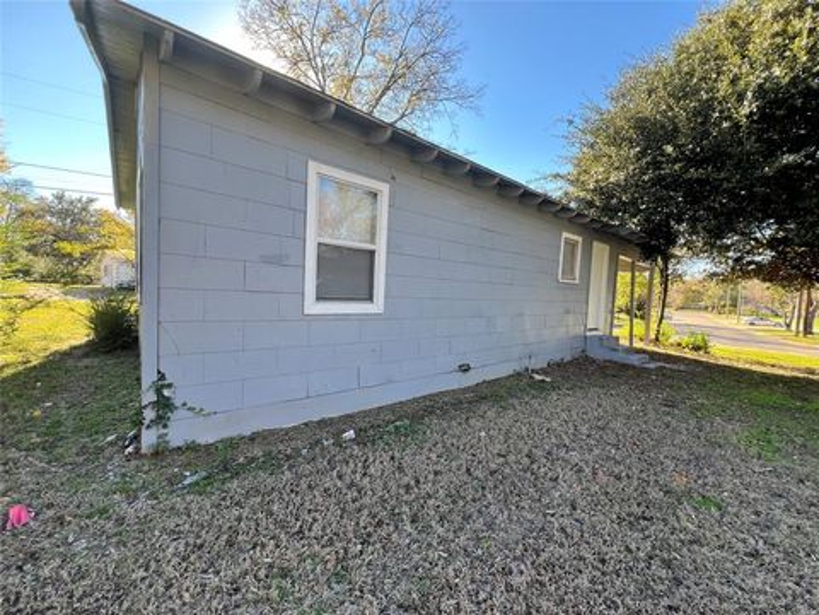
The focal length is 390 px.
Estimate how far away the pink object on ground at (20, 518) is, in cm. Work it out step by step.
Edge pixels: (5, 516), (34, 516)
True size: about 16.5 cm
Size in pixels = 34 - 5 = 29 px
Depth = focal length * true size / size in pixels = 390 * 16.5 / 29 = 221.9 cm
